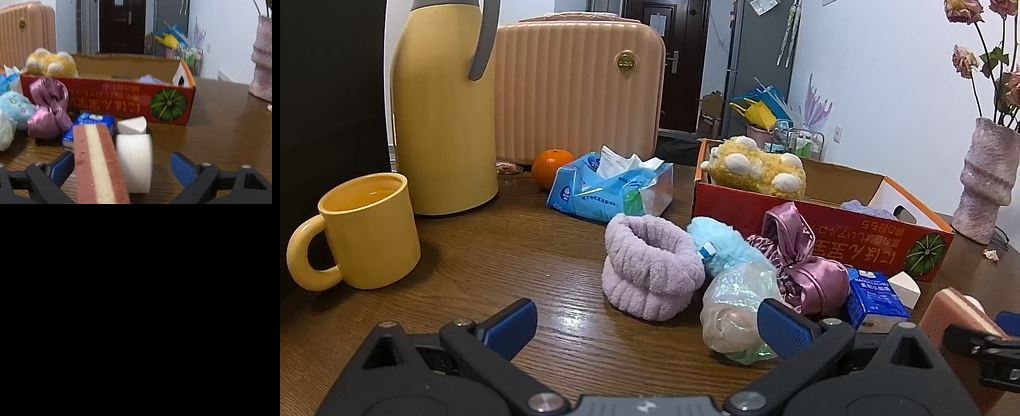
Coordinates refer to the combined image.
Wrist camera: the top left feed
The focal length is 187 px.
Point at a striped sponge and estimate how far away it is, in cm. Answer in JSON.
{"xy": [97, 162], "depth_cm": 11.6}
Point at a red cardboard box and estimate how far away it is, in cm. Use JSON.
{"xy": [110, 100], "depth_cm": 30.9}
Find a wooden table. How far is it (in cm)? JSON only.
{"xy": [235, 142], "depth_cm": 26.0}
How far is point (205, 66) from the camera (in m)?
1.746
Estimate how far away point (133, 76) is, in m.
0.513
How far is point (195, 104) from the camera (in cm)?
38.4
